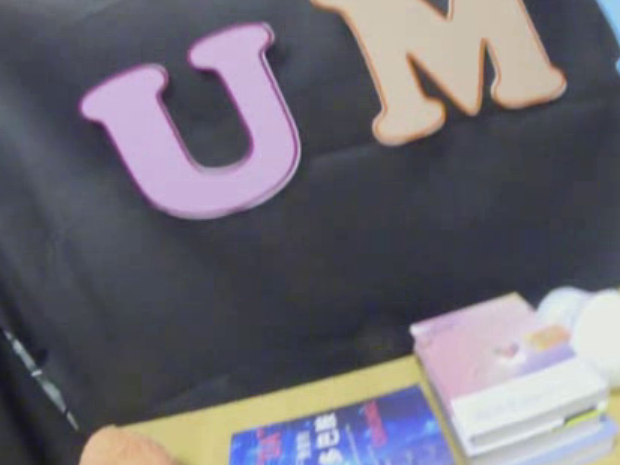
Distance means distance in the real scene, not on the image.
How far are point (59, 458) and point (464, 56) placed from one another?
1.106 m

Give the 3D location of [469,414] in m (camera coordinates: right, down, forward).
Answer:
(0.164, 0.198, 0.440)

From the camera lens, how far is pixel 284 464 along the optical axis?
0.511 m

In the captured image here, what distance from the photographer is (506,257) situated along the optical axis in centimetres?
77.0

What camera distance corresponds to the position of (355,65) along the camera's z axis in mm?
701

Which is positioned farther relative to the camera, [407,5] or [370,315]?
[370,315]

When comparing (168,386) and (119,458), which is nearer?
(119,458)

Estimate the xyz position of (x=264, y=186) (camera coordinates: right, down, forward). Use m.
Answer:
(-0.067, -0.082, 0.753)

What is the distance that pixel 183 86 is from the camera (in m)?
0.714

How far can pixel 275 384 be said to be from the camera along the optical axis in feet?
2.745

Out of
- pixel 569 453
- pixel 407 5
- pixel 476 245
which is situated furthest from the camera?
pixel 476 245

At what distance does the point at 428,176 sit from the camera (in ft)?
2.433

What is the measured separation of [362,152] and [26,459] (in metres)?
0.852

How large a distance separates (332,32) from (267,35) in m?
0.094

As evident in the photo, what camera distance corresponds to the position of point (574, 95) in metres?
0.697

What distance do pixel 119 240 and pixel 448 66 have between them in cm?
61.0

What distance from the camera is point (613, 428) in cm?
41.4

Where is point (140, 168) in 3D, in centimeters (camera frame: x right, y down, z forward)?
(-26.3, -12.5, 74.7)

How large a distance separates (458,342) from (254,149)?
0.430 metres

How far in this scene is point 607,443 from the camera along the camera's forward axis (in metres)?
0.408

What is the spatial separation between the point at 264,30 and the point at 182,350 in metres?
0.625

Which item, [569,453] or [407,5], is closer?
[569,453]

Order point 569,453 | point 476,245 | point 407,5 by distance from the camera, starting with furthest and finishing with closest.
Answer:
point 476,245 > point 407,5 > point 569,453
